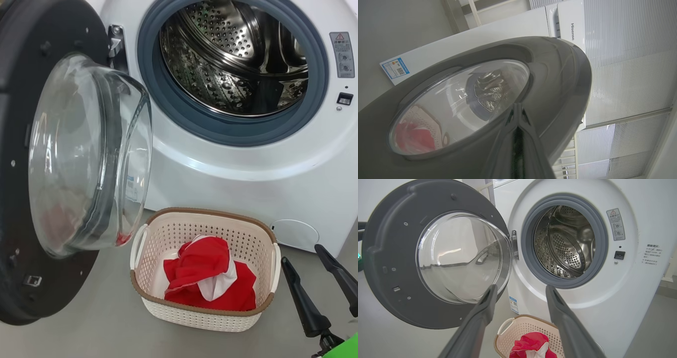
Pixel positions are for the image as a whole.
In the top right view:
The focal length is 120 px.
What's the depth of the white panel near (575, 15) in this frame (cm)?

36.8 centimeters

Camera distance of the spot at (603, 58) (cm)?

124.7 centimeters

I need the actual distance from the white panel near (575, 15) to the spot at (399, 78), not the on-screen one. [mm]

692 millimeters

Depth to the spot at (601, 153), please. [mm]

1928 millimeters

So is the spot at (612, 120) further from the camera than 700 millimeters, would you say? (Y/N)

Y

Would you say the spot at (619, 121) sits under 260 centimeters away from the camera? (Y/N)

Y

